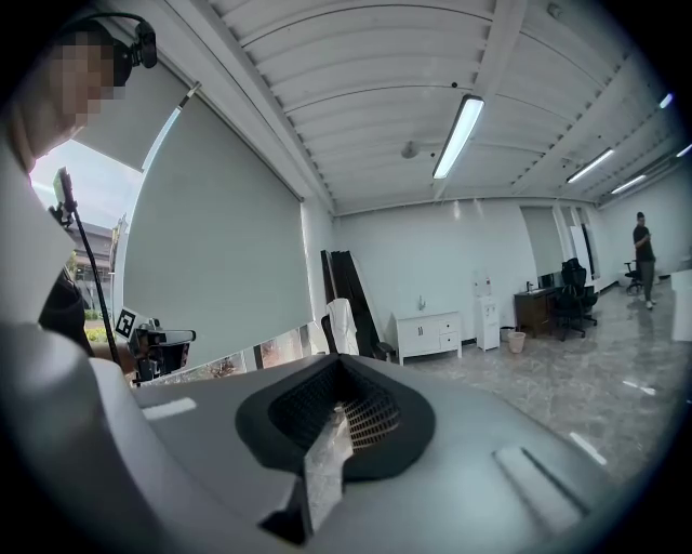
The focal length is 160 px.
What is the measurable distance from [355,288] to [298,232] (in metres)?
1.038

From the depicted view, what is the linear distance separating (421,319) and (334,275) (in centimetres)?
148.8

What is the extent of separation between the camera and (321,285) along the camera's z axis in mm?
2073

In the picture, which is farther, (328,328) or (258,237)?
(328,328)

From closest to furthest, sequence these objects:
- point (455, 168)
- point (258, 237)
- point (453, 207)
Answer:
point (258, 237) → point (455, 168) → point (453, 207)

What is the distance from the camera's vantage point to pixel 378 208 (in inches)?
117.27

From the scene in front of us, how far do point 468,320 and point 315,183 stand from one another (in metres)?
3.506

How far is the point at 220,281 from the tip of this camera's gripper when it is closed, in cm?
101.7

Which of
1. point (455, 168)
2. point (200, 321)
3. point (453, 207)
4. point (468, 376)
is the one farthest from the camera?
point (453, 207)

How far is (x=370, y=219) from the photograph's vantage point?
3.150 m

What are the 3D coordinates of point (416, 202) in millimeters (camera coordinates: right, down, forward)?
(1456, -1317, 2822)

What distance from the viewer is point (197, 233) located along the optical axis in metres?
0.714

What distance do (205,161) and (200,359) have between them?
1165mm

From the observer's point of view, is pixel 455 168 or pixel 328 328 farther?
pixel 455 168

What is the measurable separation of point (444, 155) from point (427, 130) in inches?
15.93

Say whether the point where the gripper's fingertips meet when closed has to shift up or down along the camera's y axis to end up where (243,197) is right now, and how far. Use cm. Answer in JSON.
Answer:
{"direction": "up", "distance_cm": 63.7}

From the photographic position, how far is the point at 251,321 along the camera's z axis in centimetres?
103.0

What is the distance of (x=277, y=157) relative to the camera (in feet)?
4.651

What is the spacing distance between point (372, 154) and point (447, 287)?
2535 mm

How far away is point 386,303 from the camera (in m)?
2.908

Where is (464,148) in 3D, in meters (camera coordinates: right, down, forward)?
(1.456, -1.448, 1.371)

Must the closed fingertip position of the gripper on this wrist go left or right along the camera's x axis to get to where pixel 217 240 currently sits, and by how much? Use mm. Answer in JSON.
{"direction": "left", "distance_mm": 743}

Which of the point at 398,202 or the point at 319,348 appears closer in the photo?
the point at 319,348

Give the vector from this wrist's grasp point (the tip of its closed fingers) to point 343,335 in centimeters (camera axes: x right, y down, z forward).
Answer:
(3.5, 61.5, 152.5)

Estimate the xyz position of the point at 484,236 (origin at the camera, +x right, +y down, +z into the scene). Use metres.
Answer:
(2.871, -0.704, 2.592)

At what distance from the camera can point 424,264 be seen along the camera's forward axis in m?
2.830

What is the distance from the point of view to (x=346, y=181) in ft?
8.026
